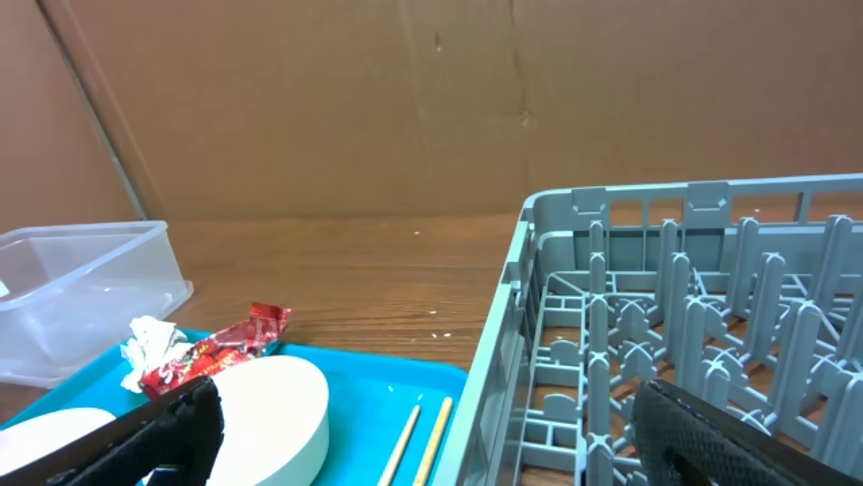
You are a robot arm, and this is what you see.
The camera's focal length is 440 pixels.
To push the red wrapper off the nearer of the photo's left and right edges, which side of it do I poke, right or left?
right
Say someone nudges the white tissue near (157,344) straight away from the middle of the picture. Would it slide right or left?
left
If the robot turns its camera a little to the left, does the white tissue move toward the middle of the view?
yes
